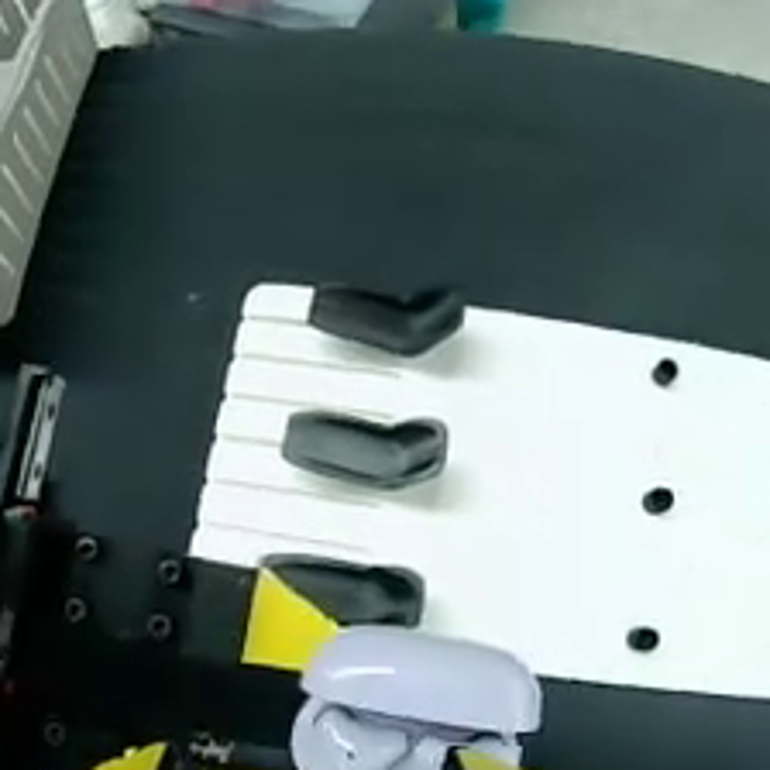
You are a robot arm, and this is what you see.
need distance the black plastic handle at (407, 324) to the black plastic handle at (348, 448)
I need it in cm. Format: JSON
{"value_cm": 5.9}

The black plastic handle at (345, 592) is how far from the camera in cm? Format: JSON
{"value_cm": 28.0}

